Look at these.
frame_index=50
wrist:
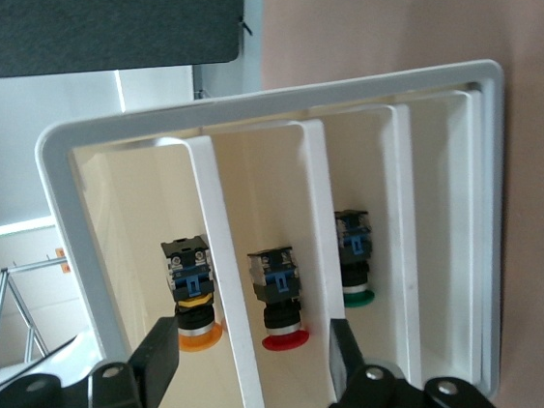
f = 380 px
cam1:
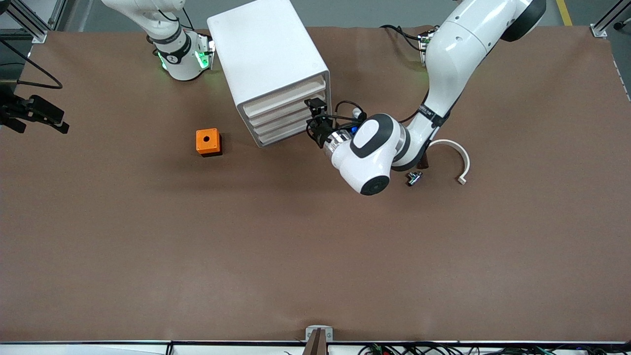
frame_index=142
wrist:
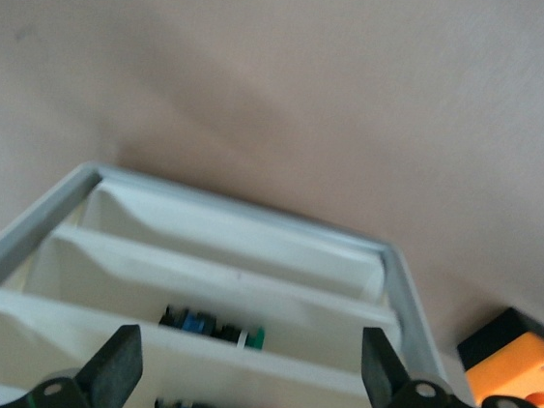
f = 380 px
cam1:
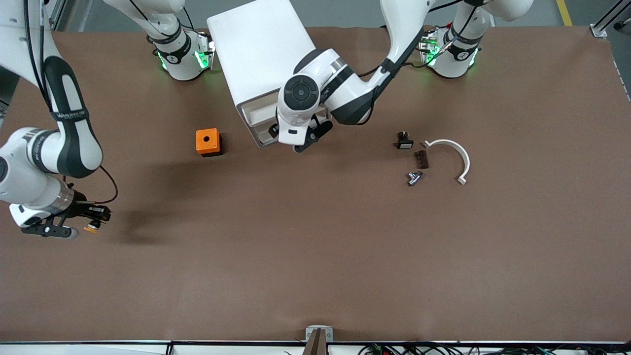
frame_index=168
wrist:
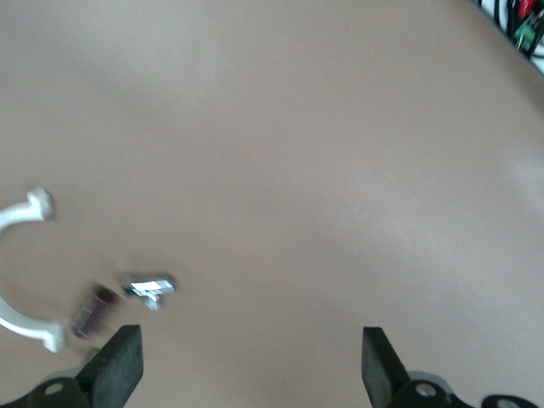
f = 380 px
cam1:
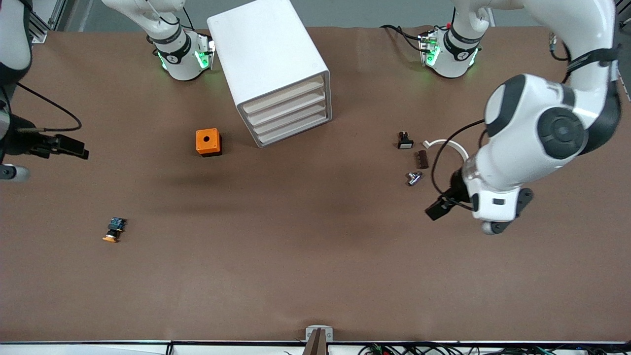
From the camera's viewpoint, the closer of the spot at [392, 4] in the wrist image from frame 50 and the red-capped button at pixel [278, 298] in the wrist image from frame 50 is the red-capped button at pixel [278, 298] in the wrist image from frame 50.
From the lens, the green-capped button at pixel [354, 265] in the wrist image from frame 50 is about 313 mm away.
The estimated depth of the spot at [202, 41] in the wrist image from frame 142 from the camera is 270 mm.
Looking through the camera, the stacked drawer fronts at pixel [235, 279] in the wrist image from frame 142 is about 261 mm away.
